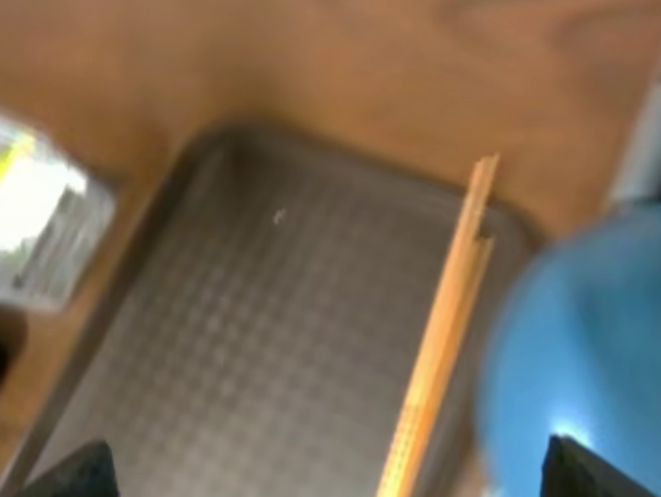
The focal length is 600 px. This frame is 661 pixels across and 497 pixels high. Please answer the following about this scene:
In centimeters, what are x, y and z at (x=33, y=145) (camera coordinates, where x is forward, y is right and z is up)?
(48.8, -24.2, 8.3)

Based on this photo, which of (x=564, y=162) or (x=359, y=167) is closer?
(x=564, y=162)

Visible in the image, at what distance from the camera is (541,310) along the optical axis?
247mm

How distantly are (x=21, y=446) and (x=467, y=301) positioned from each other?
36.4cm

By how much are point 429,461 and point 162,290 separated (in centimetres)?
23.9

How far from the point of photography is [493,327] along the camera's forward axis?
37.2 centimetres

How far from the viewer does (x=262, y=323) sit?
42.6cm

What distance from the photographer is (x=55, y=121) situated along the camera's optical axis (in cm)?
56.5

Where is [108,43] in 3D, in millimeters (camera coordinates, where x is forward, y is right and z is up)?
(577, -212, 196)

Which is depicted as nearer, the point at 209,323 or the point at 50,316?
the point at 209,323

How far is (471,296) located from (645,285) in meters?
0.16

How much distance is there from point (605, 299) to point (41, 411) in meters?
0.42

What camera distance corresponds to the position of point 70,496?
0.08 metres

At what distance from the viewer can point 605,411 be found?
222 mm

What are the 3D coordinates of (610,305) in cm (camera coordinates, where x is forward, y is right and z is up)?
(23.3, 11.1, -2.3)

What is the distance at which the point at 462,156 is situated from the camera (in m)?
0.42

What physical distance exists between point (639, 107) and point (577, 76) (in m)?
0.05

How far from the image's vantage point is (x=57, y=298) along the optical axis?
47.9 centimetres

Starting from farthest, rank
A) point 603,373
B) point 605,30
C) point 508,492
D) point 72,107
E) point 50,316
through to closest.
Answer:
point 72,107, point 50,316, point 605,30, point 508,492, point 603,373

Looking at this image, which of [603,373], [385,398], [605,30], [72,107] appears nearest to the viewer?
[603,373]

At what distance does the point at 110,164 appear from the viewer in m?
0.53

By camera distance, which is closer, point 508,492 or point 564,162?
point 508,492

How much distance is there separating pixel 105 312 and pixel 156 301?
4.8 centimetres
